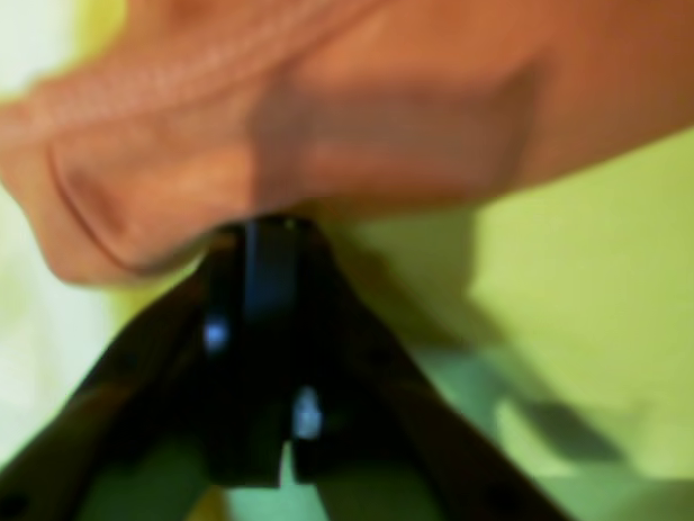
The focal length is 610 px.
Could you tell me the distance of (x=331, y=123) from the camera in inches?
4.41

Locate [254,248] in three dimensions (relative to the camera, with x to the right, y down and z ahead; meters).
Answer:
(-0.015, -0.002, 0.097)

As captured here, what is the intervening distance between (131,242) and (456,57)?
0.223ft

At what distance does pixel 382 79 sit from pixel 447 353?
56 mm

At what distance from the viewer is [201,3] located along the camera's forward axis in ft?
0.35

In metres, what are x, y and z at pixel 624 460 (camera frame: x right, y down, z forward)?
(0.058, 0.043, 0.134)

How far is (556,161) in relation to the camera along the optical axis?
0.406 ft

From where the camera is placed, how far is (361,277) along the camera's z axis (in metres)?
0.13

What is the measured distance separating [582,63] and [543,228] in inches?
1.19

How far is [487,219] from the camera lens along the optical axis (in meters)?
0.13

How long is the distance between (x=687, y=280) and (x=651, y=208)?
0.053ft

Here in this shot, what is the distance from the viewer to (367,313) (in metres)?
0.10

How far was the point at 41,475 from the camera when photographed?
0.06 m

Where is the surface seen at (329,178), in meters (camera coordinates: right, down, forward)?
(-0.004, -0.015, 0.114)

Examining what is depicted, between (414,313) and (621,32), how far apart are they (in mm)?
61

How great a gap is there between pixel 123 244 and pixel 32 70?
41mm

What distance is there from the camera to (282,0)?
0.11 m

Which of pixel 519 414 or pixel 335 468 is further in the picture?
pixel 519 414

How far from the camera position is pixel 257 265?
0.315ft
